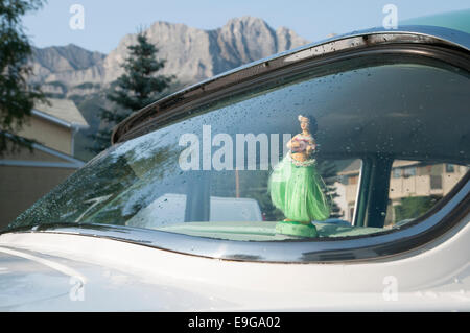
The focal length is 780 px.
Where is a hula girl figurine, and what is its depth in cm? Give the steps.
Position in the image: (299, 186)
Opposite edges: (299, 236), (300, 115)
Size in the image = √((300 − 299)² + (236 − 115)²) = 121 px
True size ≈ 16.5 cm
Distance from the camera = focal length × true size / size in the image = 780 × 16.5 / 121 = 106.4 cm
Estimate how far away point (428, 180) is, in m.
1.05
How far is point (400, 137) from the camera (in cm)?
105.2
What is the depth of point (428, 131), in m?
1.05
